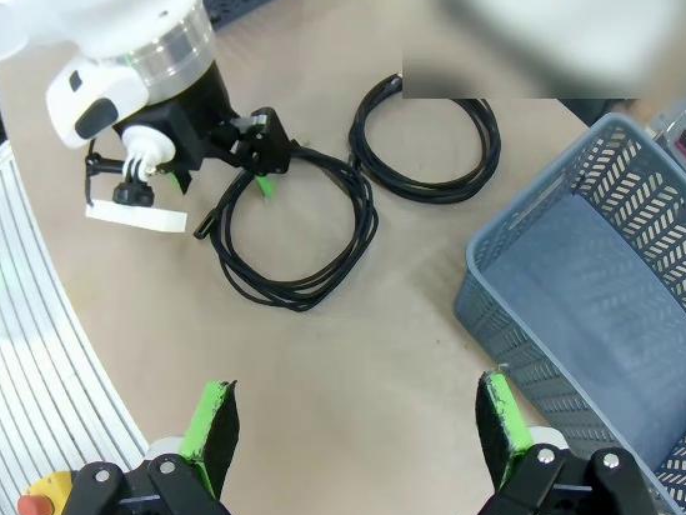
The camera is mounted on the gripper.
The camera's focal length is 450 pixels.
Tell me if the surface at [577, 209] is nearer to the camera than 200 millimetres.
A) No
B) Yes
A) No
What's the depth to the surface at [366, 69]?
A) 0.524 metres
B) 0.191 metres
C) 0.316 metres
A) 0.524 metres
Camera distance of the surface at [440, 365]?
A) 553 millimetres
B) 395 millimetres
B) 395 millimetres
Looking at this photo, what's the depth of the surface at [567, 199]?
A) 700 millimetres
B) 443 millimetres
B) 443 millimetres
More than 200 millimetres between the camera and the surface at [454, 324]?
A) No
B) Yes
B) Yes
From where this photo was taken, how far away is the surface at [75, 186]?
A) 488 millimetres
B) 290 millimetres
A) 488 millimetres
